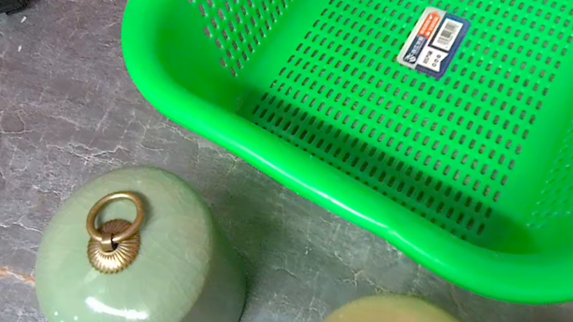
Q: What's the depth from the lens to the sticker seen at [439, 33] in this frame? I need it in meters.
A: 0.321m
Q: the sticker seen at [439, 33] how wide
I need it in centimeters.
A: 3.5cm
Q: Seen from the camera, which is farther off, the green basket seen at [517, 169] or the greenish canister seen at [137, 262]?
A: The green basket
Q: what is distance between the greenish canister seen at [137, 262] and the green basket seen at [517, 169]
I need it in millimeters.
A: 230mm
